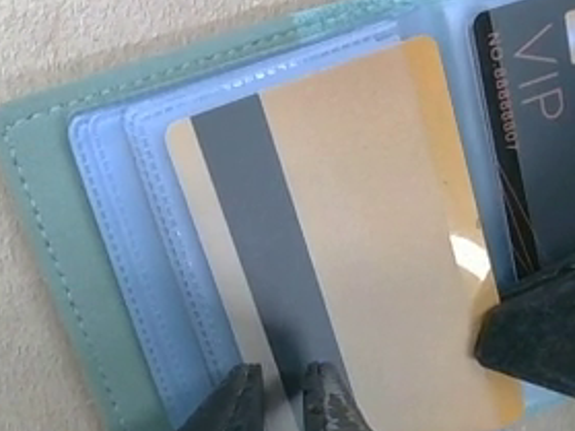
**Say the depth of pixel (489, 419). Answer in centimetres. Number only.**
17.2

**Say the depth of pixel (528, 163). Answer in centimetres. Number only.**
16.8

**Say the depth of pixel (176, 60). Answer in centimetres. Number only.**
15.0

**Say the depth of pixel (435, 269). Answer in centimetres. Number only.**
16.1

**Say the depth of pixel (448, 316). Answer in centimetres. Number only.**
16.4

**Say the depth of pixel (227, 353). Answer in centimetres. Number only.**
15.0

